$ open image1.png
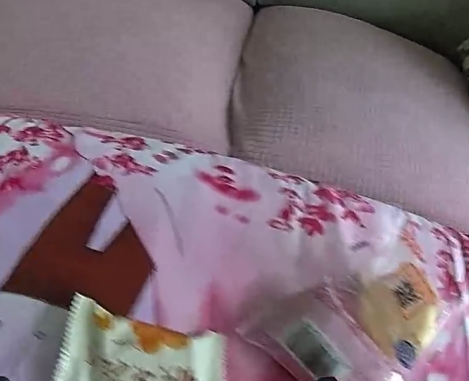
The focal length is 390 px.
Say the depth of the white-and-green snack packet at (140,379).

Approx. 168 millimeters

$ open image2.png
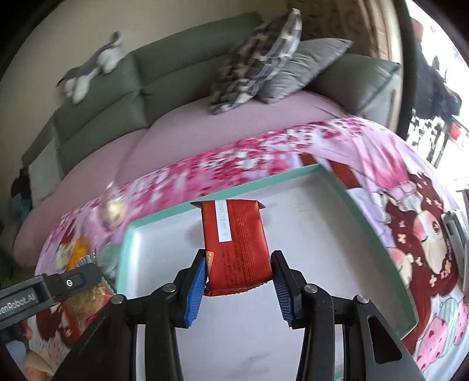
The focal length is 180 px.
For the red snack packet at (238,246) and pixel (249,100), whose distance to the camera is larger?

Pixel (249,100)

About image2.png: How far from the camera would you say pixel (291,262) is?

Approx. 178 millimeters

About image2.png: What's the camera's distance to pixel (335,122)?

Approx. 349 millimeters

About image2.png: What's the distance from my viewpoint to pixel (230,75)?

Approx. 434 millimeters

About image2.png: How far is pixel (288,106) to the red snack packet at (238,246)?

Approx. 464 millimeters

